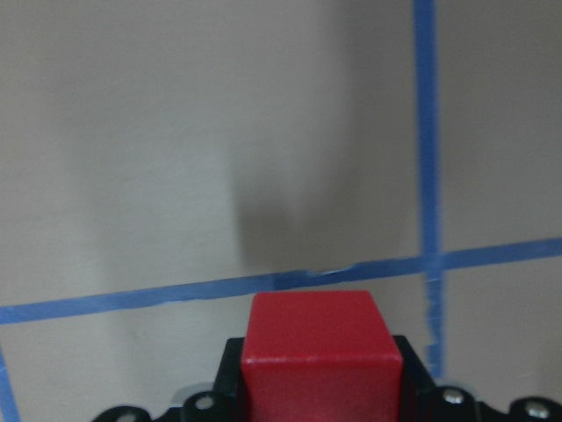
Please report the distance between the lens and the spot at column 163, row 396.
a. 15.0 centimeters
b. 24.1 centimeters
b

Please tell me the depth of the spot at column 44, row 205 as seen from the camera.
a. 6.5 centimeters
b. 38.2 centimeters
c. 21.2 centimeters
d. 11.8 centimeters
c

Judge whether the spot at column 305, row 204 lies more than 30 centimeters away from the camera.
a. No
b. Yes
a

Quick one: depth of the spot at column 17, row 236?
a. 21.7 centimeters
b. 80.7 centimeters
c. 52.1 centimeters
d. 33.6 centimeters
a

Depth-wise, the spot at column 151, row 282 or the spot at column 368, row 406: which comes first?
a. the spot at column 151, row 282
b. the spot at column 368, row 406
b

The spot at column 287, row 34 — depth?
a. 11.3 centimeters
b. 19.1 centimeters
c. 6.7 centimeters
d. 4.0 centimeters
b

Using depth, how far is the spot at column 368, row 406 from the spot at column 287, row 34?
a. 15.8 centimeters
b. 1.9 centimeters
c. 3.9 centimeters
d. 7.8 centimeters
a

